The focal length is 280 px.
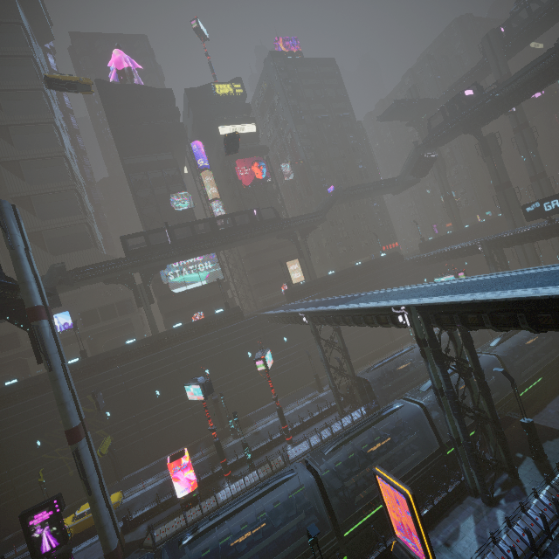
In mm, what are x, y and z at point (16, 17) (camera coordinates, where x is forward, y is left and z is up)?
(47531, 44783, 44635)

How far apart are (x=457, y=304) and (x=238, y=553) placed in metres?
15.6

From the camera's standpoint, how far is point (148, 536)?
2062 centimetres

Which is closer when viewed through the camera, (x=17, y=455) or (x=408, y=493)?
(x=408, y=493)

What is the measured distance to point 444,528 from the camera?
15.0 m

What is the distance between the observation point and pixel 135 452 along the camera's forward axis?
1286 inches

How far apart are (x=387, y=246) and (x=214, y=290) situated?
1591 inches

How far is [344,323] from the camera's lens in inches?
874

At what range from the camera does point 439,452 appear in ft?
58.0

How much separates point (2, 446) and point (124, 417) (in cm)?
1101

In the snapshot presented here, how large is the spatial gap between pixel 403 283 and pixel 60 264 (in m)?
50.4

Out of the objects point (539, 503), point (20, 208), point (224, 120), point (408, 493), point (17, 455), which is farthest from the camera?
point (224, 120)

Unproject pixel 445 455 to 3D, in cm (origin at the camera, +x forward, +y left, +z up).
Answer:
(1789, -1065, -1127)

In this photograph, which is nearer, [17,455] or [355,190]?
[17,455]

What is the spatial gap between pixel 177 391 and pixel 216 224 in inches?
901

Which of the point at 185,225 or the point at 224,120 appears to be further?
the point at 224,120

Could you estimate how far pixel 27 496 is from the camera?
28.7 meters

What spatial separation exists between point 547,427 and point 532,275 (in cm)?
1475

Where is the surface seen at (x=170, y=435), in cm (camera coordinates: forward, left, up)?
(3416, 1329, -1905)

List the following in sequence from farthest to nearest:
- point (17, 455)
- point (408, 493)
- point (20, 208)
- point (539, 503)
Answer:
point (20, 208)
point (17, 455)
point (539, 503)
point (408, 493)

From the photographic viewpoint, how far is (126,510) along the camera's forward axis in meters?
25.6

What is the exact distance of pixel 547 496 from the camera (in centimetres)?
1372

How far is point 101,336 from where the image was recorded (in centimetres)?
4569
